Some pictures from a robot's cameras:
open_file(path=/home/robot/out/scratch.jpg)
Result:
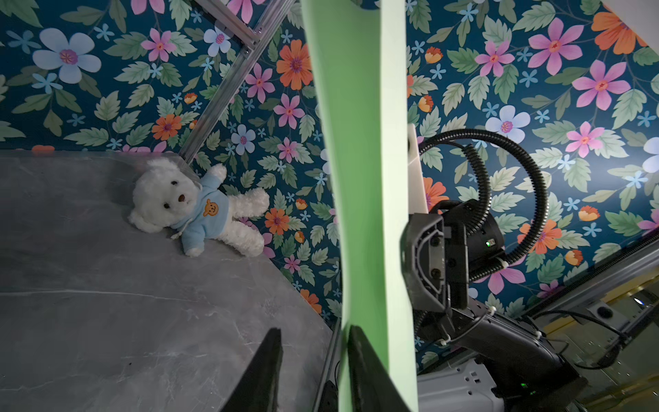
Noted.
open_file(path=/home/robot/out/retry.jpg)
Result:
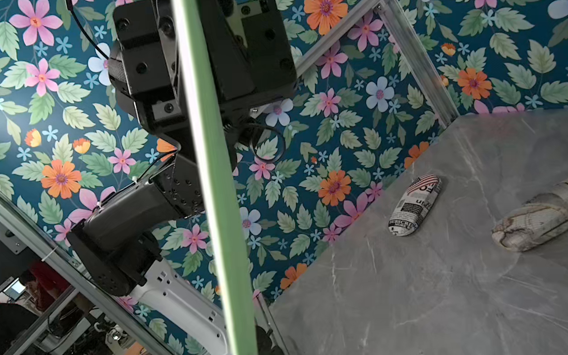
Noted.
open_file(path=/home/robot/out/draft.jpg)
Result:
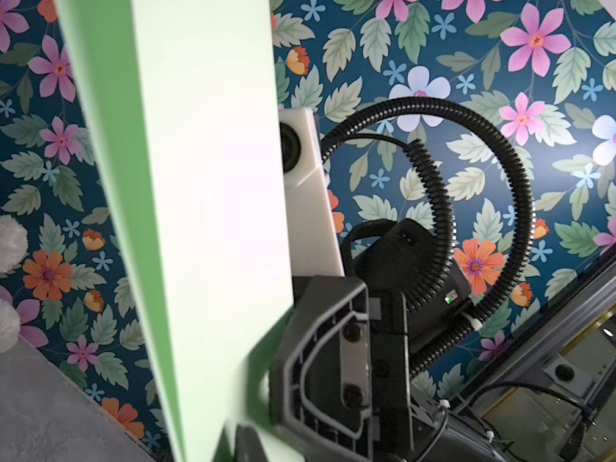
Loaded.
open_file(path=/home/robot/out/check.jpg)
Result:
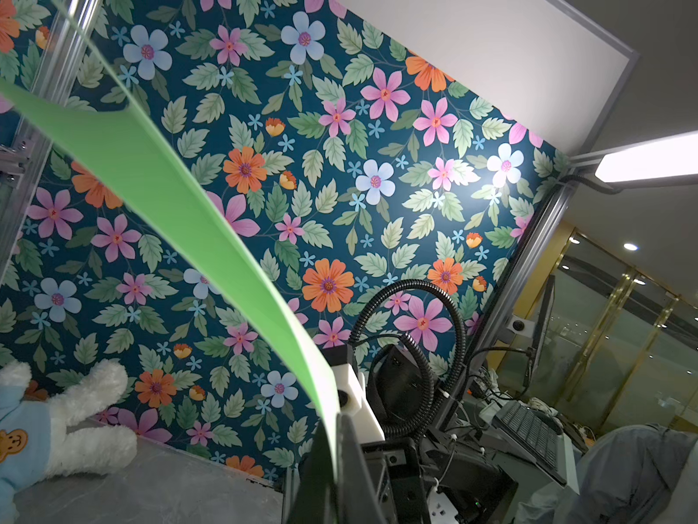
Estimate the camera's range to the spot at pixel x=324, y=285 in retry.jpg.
I'd say 72.1 centimeters.
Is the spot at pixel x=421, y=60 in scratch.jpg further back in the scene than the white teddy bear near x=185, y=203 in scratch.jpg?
yes
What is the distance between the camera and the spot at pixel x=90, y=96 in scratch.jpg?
45.6 centimeters or so.
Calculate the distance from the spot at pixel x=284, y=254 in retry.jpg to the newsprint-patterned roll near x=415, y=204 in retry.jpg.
roughly 37.4 centimeters
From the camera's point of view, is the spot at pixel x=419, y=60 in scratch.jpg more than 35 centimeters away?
yes
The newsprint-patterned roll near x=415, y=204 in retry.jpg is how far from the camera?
About 68.7 centimeters from the camera.
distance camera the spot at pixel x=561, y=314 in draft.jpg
73.3 centimeters, roughly.
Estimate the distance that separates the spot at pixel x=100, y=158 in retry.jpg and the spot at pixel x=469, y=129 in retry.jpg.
Approximately 92.8 centimeters.
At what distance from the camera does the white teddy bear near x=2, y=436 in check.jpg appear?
Somewhere near 40.2 centimeters.
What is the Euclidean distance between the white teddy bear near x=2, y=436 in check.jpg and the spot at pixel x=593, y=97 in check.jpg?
Looks like 122.7 centimeters.
